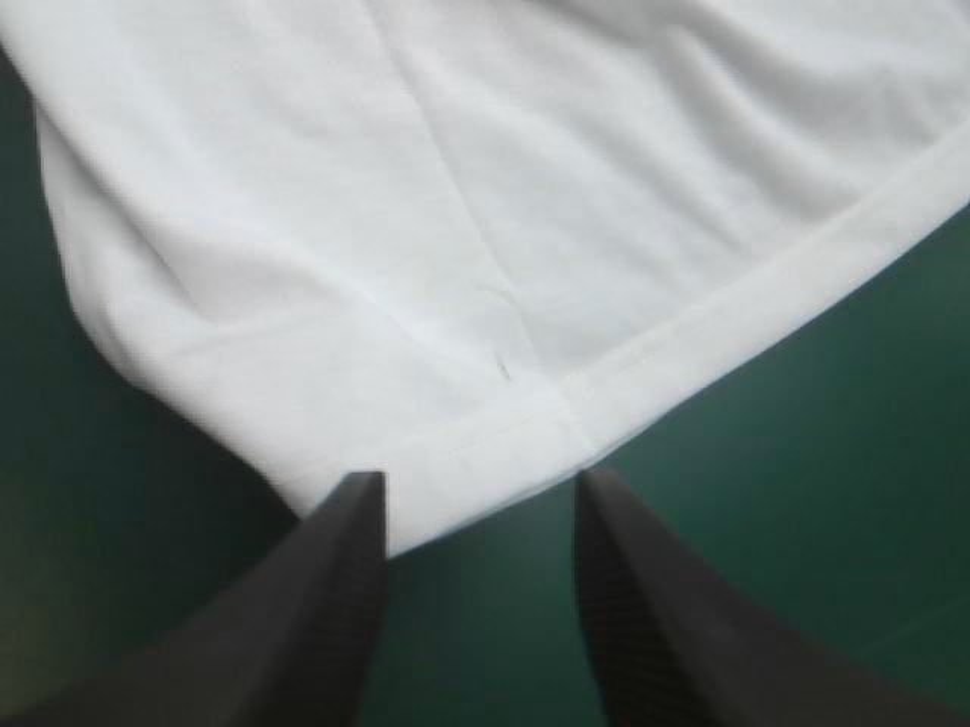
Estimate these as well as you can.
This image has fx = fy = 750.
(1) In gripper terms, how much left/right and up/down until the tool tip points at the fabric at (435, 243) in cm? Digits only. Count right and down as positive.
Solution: [-1.2, -2.2]
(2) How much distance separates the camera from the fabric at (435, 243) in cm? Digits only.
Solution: 20.2
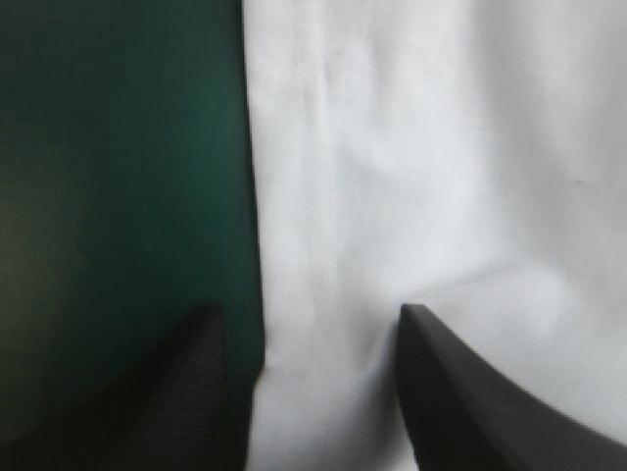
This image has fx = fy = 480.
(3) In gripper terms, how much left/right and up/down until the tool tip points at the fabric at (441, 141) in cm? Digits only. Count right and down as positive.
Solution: [3.5, -4.3]
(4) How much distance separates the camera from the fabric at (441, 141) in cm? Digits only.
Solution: 13.2
